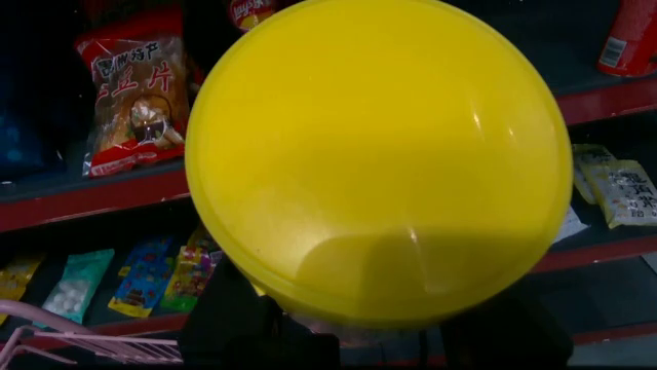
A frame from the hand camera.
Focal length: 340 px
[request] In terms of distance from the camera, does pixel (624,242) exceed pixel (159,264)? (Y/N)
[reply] N
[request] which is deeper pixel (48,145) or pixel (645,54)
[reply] pixel (48,145)
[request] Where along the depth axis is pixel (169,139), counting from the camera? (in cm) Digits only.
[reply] 46.9
